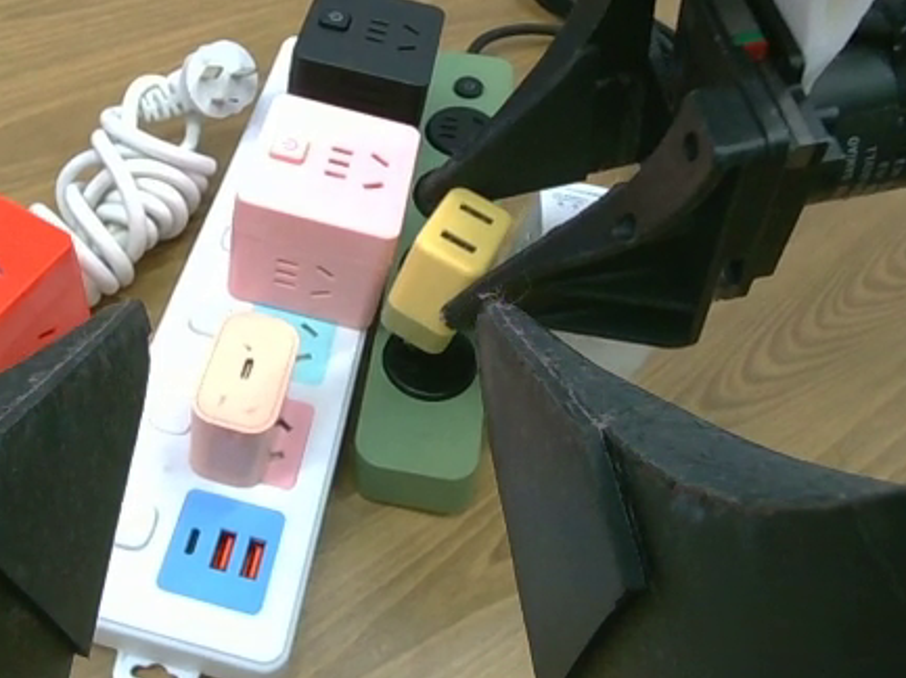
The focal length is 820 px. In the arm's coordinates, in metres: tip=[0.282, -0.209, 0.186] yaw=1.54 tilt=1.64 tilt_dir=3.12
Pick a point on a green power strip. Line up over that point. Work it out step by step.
Green power strip: pixel (415, 438)
Going straight down, the gripper lands at: (265, 597)
Error right in the picture ≈ 0.051 m
Error up in the picture ≈ 0.058 m
Picture right, in the arm's axes = (cos(yaw), sin(yaw)) = (cos(1.54), sin(1.54)) = (0.031, 1.000)
Picture up, in the arm's axes = (-sin(yaw), cos(yaw)) = (-1.000, 0.031)
Move = error right × picture right + error up × picture up = 0.051 × (0.031, 1.000) + 0.058 × (-1.000, 0.031) = (-0.056, 0.053) m
New position = tip + move = (0.282, -0.209) + (-0.056, 0.053) = (0.226, -0.156) m
Distance to move = √((-0.056)² + 0.053²) = 0.077 m
Lined up already (within 0.02 m)? 0.077 ≥ 0.02, so no
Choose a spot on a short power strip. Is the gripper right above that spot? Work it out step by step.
Short power strip: pixel (178, 620)
Going straight down, the gripper lands at: (265, 597)
Error right in the picture ≈ -0.025 m
Error up in the picture ≈ -0.008 m
Picture right, in the arm's axes = (cos(yaw), sin(yaw)) = (cos(1.54), sin(1.54)) = (0.031, 1.000)
Picture up, in the arm's axes = (-sin(yaw), cos(yaw)) = (-1.000, 0.031)
Move = error right × picture right + error up × picture up = -0.025 × (0.031, 1.000) + (-0.008) × (-1.000, 0.031) = (0.007, -0.025) m
New position = tip + move = (0.282, -0.209) + (0.007, -0.025) = (0.289, -0.234) m
Distance to move = √(0.007² + (-0.025)²) = 0.026 m
Lined up (within 0.02 m)? 0.026 ≥ 0.02, so no
